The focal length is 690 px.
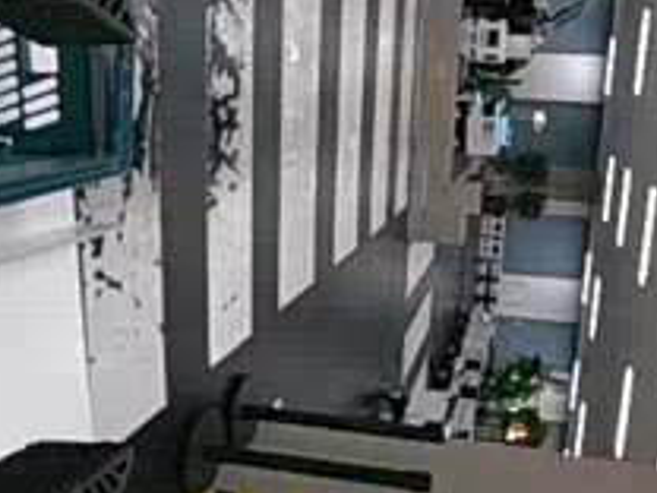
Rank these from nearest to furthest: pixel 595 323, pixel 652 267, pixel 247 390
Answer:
pixel 247 390, pixel 652 267, pixel 595 323

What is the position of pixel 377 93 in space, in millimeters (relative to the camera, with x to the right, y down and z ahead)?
(356, -1089, 4848)

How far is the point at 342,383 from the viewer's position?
4765mm

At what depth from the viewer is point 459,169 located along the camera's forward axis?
30.883 ft

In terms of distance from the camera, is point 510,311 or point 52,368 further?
point 510,311

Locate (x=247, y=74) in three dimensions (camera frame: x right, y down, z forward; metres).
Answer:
(-0.315, -0.690, 2.777)

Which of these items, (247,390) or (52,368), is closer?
(52,368)

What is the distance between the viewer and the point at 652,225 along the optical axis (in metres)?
7.885

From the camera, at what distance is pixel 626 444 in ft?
26.330

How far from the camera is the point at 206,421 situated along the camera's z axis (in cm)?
261.1

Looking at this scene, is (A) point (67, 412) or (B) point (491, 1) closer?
(A) point (67, 412)

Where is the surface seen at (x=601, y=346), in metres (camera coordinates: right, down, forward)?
(4.413, 1.610, 10.696)

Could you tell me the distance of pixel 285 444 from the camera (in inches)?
128.36

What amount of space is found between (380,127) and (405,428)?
9.202 ft

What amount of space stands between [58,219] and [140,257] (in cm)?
158.7

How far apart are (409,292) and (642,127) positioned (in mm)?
4573

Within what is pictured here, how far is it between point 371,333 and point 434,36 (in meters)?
3.170

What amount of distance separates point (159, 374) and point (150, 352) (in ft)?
0.368

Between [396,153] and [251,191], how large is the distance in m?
2.981

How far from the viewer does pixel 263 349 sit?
10.605 feet

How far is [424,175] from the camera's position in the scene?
679.3 centimetres

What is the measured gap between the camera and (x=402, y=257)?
6.579 m

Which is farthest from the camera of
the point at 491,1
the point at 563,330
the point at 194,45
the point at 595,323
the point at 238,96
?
the point at 563,330
